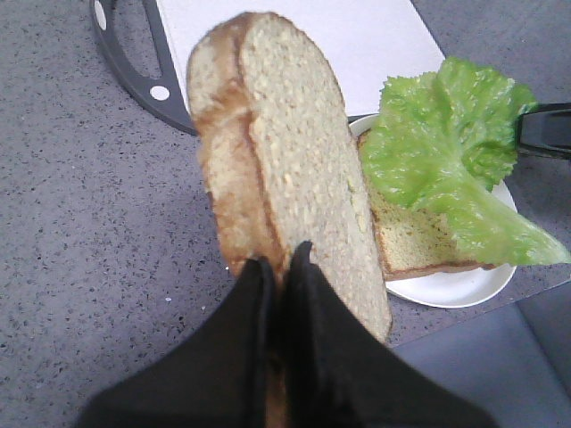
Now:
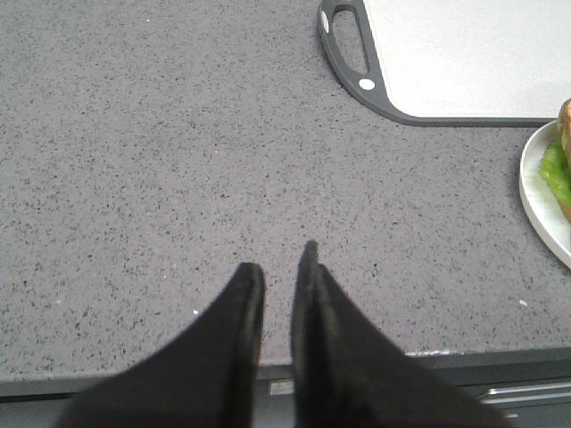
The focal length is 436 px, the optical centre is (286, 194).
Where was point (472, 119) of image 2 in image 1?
hidden
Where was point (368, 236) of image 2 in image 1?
[172, 285]
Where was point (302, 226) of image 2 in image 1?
[91, 290]
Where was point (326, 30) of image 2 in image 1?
[103, 27]
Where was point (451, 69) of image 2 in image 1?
hidden
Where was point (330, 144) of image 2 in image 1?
[121, 174]
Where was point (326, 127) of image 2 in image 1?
[115, 153]
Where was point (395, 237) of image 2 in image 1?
[202, 279]
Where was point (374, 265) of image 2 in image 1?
[179, 318]
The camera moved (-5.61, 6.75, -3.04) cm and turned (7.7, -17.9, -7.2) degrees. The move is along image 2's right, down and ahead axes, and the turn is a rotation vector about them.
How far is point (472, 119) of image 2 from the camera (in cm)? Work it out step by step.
In image 1: hidden, so can't triangulate
Estimated depth ≈ 40.6 cm
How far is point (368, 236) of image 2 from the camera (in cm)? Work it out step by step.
In image 1: (172, 285)
Lens distortion: small
Without the rotation = (172, 285) rotated by (-7.7, 17.9, 7.2) degrees = (295, 337)
Disparity in y = 337 − 236 = 101 px
Pixels from centre = 337 − 194 = 143 px
Depth = (focal length × move down − pixels from centre × move ahead) / disparity = (436 × 6.75 − 143 × (-3.04)) / 101 = (2943 − (-434.72)) / 101 = 3377.72 / 101 = 33.4 cm
